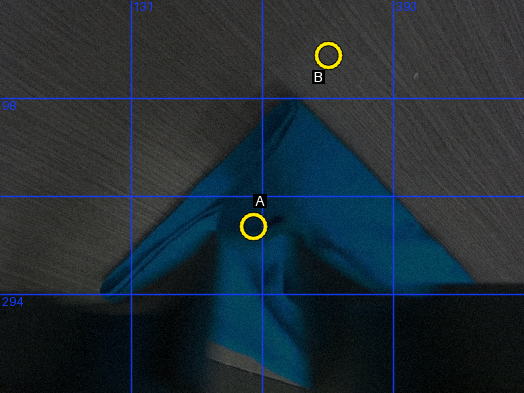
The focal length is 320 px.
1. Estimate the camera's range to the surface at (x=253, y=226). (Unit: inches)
The surface at (x=253, y=226) sits about 8.7 inches away.
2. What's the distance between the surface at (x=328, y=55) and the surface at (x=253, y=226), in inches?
Close to 4.6 inches.
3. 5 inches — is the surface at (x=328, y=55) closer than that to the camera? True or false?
False
